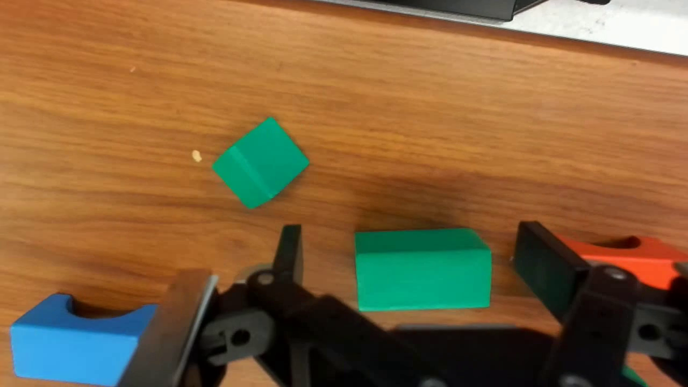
Prompt: Find the real distance, not the image one, between the spot at <569, 332> and the spot at <250, 77>.
Response: About 6.3 inches

Prompt: Depth to the spot at <516, 316>, please.
Response: About 8.4 inches

Prompt: What distance is the spot at <369, 120> from the camera at?
Response: About 7.4 inches

Prompt: Distance, the spot at <659, 293> to the spot at <369, 120>?
Response: About 5.0 inches

Prompt: Seen from the camera, which is farther off, the spot at <569, 332> or the spot at <68, 227>?
Response: The spot at <68, 227>

Prompt: How long would a straight line from the spot at <322, 47> to the spot at <68, 227> be?
Response: About 6.2 inches

